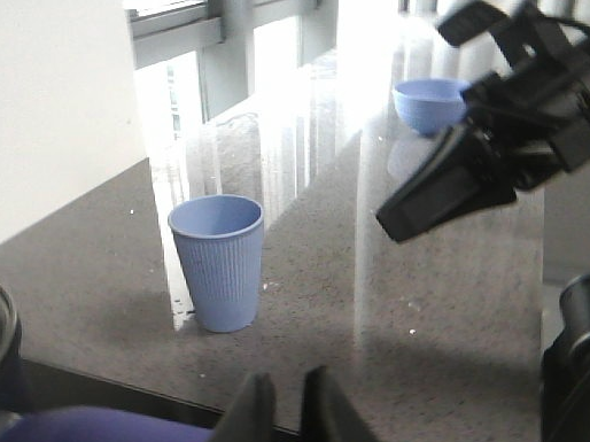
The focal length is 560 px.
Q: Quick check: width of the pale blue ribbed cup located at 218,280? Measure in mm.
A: Close to 69 millimeters.
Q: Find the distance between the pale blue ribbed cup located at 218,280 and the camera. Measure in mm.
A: The pale blue ribbed cup located at 218,280 sits about 483 millimeters away.
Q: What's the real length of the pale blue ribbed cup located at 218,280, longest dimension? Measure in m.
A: I'd say 0.124 meters.
